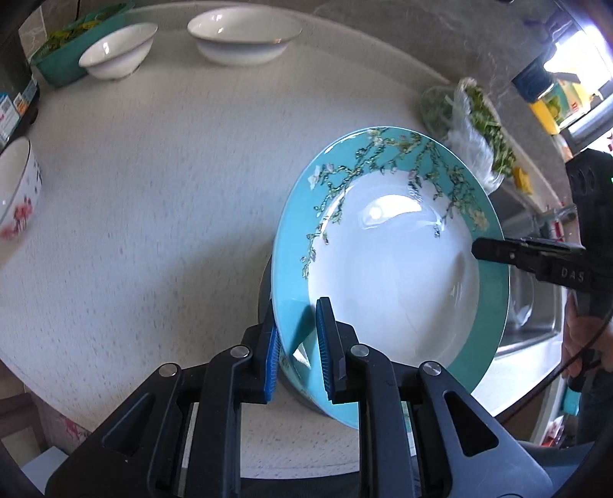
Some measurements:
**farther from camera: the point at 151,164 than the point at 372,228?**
yes

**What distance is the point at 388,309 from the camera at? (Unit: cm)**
14.4 centimeters

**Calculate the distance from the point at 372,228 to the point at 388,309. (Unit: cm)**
5.6 centimeters

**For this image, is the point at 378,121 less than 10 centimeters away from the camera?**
no

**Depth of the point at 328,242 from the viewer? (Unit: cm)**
13.9 centimeters

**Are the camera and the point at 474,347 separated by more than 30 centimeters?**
no

